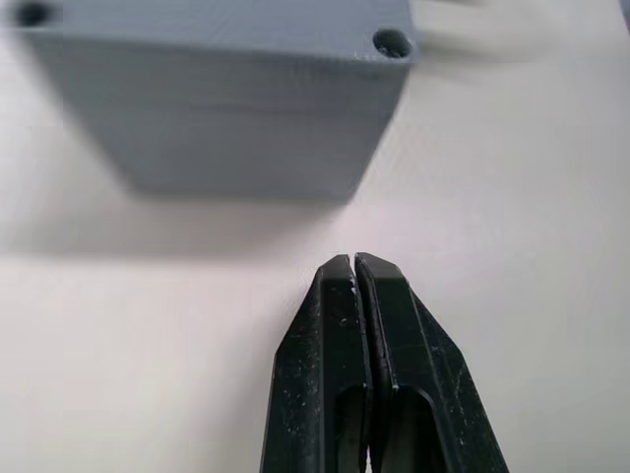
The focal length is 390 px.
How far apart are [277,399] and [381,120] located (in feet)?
0.201

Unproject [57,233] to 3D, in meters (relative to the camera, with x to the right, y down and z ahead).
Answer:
(-0.077, 0.000, 0.116)

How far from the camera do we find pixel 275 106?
3.20 inches

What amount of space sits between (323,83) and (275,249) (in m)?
0.059

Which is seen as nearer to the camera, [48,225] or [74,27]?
[74,27]

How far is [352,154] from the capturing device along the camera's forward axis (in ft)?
0.329

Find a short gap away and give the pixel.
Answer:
[351, 261]

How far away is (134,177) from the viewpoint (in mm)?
111

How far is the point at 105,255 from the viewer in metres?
0.115

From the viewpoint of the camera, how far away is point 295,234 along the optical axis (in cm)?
12.4

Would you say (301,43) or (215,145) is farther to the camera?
(215,145)

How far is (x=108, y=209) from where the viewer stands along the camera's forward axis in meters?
0.120

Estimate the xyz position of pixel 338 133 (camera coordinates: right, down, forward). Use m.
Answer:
(0.005, -0.024, 0.091)

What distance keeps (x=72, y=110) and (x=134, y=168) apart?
25mm

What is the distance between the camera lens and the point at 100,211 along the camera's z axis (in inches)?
4.70

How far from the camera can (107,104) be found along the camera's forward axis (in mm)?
81

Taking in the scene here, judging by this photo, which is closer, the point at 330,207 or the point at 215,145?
the point at 215,145
